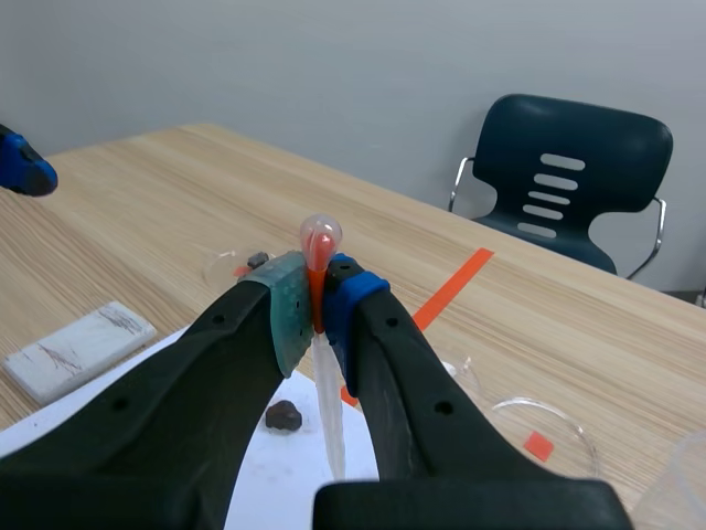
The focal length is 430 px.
**From this vantage point, how far off is the spot at 266,135?**
1223 millimetres.

**Which is closest to the camera between the spot at 498,113 and the spot at 380,177?**
The spot at 498,113.

**How far is it from the spot at 445,38 over to the spot at 266,135?**
542 millimetres.

**distance from camera to the spot at 88,269?**
477 millimetres.

**How far into the scene is the spot at 445,38, counting from the camera?**
1084 millimetres.

**In this image, is the spot at 542,350 over 700 millimetres away from the camera? Write 1 for yes and 0 for no.**
0

